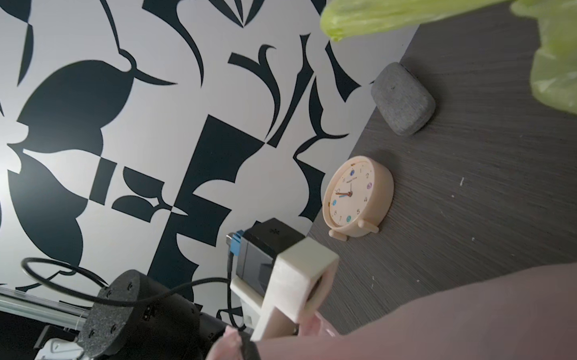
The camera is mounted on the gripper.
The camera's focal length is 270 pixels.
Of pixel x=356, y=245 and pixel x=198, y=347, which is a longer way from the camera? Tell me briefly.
Probably pixel x=356, y=245.
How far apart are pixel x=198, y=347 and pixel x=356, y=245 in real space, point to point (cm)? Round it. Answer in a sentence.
The distance is about 33 cm.
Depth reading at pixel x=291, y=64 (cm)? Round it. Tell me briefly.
Roughly 57 cm from the viewpoint.
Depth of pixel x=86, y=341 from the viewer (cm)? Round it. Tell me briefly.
15 cm or so.
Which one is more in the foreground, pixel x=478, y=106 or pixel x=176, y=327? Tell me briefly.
Pixel x=176, y=327, I think.
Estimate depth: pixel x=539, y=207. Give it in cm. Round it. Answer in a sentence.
That's 28 cm.
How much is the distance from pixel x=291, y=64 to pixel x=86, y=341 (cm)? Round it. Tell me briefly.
Looks like 54 cm.
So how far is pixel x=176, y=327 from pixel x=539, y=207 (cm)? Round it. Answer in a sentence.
I'd say 32 cm.
